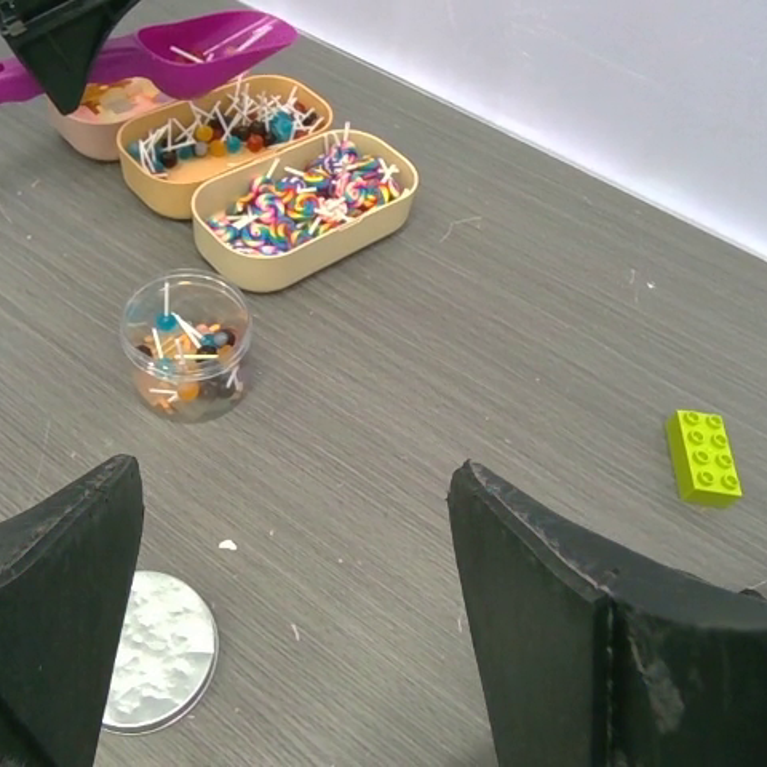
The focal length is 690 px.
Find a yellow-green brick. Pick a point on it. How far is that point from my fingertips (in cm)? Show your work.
Where the fingertips would meet: at (293, 476), depth ≈ 14.9 cm
Yellow-green brick: at (699, 443), depth ≈ 46.3 cm
Ahead = object depth - fingertip depth = 46.3 - 14.9 = 31.4 cm
Right of the fingertips ≈ 26.7 cm
Down from the fingertips ≈ 1.6 cm
Total distance = sqrt(ahead^2 + right^2 + down^2) = sqrt(31.4^2 + 26.7^2 + 1.6^2) = 41.2 cm
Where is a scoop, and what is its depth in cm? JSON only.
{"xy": [195, 51], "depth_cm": 49.7}
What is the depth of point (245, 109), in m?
0.62
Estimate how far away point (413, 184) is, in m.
0.57
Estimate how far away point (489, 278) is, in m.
0.57
